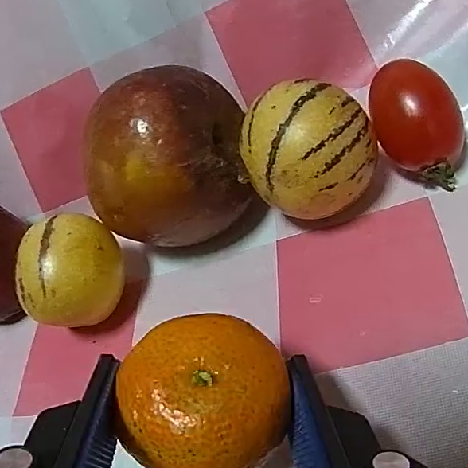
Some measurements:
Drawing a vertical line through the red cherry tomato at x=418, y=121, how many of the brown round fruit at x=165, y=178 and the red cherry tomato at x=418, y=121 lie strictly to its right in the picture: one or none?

None.

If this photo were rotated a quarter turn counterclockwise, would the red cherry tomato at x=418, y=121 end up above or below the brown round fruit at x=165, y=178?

Above.

